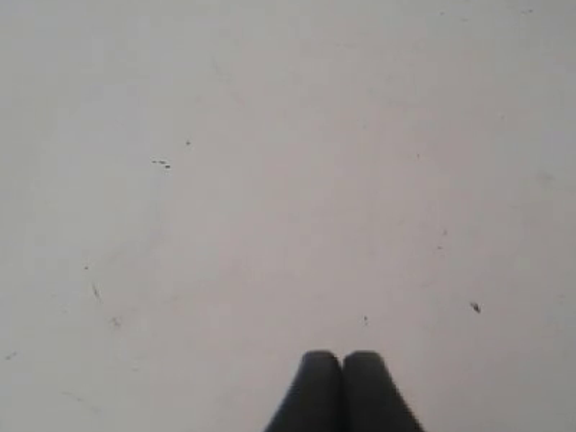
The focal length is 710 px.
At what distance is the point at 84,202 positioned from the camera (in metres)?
0.308

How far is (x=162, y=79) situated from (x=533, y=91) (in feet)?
0.594

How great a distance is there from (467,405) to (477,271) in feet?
0.179

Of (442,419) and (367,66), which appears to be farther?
(367,66)

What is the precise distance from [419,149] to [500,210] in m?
0.047

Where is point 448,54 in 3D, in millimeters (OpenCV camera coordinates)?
(82, -83, 357)

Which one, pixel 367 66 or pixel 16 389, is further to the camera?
pixel 367 66

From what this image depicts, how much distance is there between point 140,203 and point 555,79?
204 millimetres

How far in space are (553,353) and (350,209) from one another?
9.8 centimetres

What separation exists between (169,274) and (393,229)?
0.302 ft

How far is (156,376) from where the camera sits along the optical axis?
0.260 meters

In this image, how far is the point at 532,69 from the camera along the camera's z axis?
0.345m

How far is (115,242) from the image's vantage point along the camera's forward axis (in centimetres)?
29.4

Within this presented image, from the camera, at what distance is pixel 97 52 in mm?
372

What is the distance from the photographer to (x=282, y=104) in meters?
0.340

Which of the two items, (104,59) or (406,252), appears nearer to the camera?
(406,252)

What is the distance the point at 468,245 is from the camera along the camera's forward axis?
281mm

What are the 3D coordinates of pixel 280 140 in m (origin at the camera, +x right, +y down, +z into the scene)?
(-0.004, -0.035, 0.324)

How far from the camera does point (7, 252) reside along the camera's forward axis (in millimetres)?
295

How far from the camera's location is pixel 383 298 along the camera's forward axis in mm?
271

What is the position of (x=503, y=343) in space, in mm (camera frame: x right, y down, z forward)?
(79, 47, 256)
